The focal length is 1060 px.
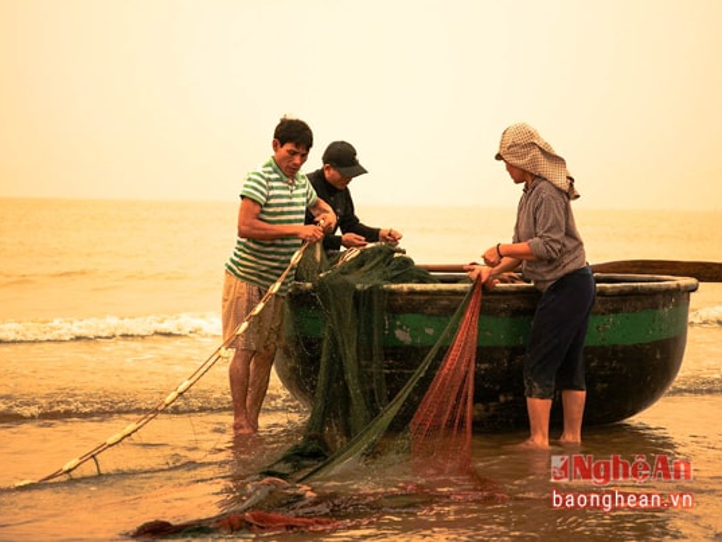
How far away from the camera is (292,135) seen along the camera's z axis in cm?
599

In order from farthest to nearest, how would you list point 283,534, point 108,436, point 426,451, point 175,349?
1. point 175,349
2. point 108,436
3. point 426,451
4. point 283,534

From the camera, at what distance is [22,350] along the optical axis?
11679mm

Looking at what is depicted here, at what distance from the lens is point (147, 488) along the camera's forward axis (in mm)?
5343

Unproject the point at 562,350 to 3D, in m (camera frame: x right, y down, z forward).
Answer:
(1.11, 0.44, 5.84)

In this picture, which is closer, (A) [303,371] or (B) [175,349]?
(A) [303,371]

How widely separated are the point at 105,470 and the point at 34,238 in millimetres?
42484

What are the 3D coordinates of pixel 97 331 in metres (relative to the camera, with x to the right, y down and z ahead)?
(-3.20, 0.74, 12.93)

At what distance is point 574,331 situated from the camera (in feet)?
19.2

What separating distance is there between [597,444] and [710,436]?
0.97m

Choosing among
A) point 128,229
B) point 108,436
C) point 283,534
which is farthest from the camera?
point 128,229

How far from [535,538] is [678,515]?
796mm

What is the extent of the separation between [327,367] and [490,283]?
1.02m

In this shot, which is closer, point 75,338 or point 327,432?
point 327,432

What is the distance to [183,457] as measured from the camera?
6.23m

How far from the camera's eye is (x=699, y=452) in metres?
6.35

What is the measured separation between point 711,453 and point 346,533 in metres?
2.82

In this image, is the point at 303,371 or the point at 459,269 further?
the point at 459,269

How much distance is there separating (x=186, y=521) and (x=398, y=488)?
107 centimetres

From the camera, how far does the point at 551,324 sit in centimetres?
581

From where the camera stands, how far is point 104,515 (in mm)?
4757

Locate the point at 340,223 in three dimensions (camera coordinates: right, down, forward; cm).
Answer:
(-14, -32, 728)

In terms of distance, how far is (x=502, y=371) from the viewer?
616cm
